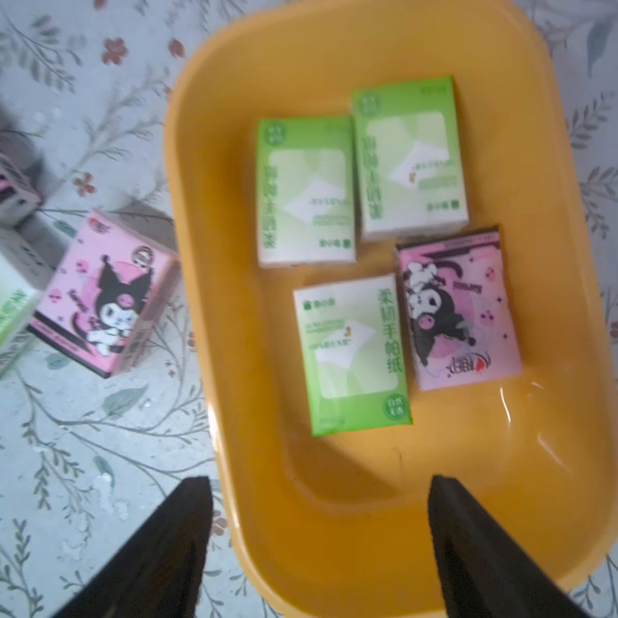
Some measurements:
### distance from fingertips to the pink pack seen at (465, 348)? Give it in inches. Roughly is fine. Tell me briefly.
The pink pack seen at (465, 348) is 4 inches away.

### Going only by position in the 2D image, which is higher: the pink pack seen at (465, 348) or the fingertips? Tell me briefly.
The pink pack seen at (465, 348) is higher in the 2D image.

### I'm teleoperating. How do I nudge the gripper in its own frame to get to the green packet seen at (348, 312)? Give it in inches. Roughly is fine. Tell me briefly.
It needs 1 inch right, 0 inches up and 4 inches forward.

